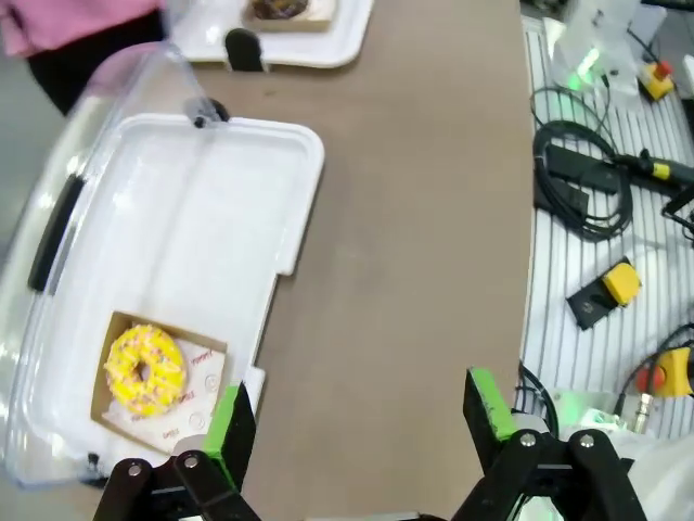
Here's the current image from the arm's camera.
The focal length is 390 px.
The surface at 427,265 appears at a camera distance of 41.4cm.
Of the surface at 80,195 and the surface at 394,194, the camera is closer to the surface at 80,195.
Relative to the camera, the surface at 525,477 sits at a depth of 7.7cm.
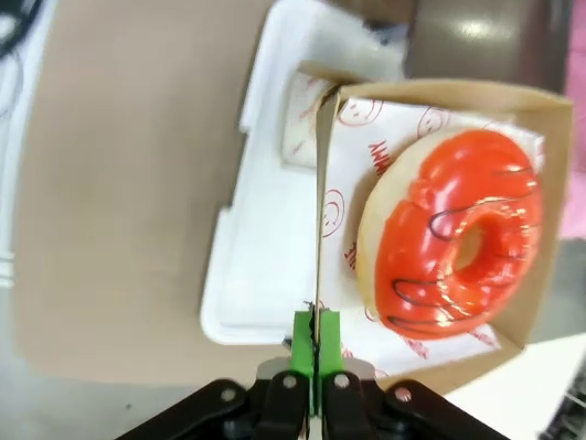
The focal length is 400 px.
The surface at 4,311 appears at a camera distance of 116.8cm.
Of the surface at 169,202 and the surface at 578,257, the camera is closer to the surface at 169,202.
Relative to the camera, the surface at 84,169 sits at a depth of 42.1cm.
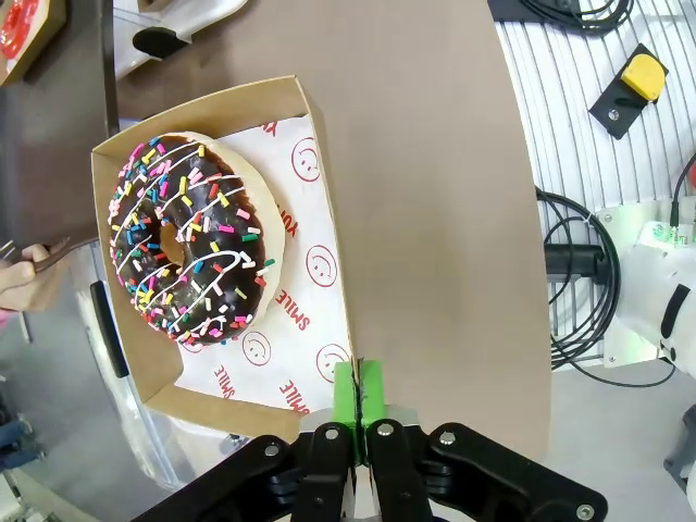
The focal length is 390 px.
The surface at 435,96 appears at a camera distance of 37.7cm.
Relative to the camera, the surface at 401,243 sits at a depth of 41.9cm.
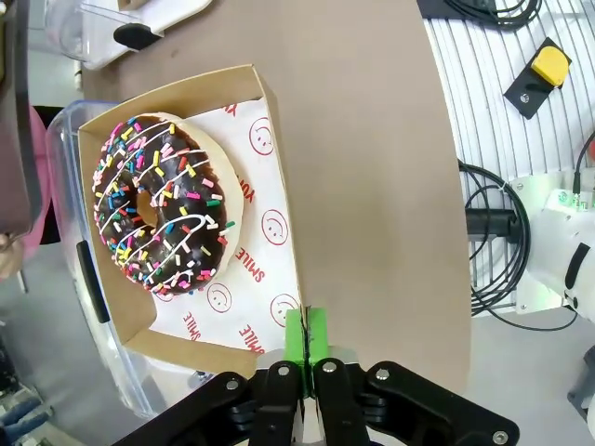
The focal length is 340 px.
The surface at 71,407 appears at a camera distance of 241.7cm.
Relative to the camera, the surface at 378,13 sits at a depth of 35.4cm.
